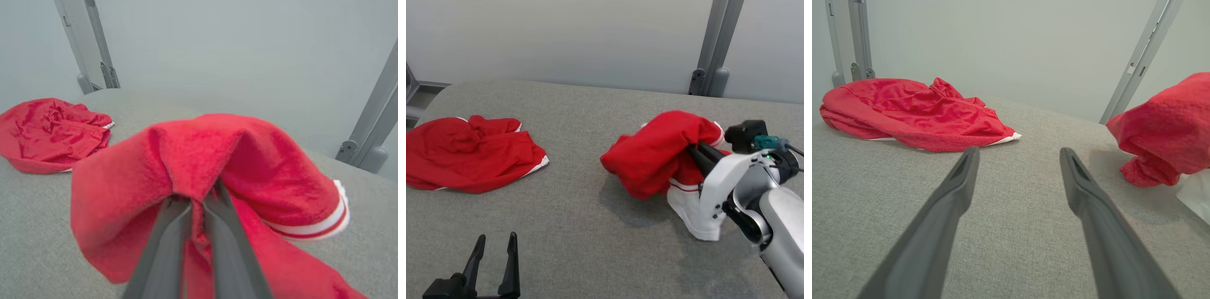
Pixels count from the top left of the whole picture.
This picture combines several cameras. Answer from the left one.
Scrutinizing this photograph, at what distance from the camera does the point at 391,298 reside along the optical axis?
22.2cm

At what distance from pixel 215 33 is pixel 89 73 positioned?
63.6 cm

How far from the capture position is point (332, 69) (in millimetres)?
548

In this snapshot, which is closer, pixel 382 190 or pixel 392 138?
pixel 382 190

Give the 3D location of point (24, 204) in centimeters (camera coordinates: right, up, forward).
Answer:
(-25.2, -8.0, 31.6)

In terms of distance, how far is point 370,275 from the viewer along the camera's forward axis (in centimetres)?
23.8

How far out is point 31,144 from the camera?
40.5cm

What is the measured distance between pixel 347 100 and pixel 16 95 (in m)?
1.021

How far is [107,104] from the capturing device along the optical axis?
1.756 feet

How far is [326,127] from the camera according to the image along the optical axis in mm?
633

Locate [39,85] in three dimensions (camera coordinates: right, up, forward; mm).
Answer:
(-594, 241, 829)

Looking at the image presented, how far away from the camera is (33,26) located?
29.36 inches

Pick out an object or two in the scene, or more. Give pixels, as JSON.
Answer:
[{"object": "white-and-red striped cuff", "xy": [314, 229]}]

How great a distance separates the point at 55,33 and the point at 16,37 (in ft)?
0.443

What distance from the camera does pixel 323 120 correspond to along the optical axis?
627 millimetres

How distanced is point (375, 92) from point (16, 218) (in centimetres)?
72.2

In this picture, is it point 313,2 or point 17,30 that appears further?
point 17,30

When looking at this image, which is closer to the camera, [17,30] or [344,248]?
[344,248]
